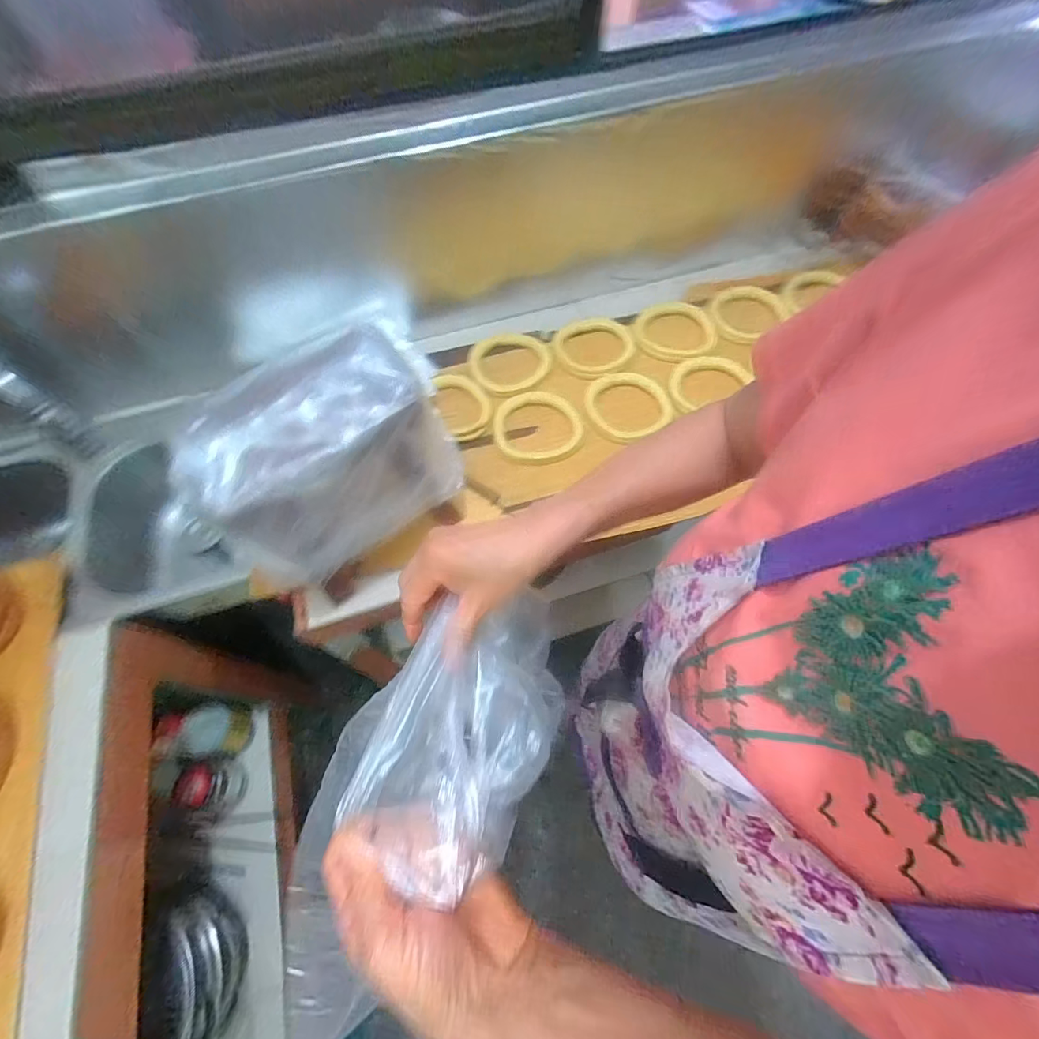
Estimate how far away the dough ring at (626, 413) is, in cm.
79.6
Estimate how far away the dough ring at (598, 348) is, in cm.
84.8
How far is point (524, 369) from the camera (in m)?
0.841
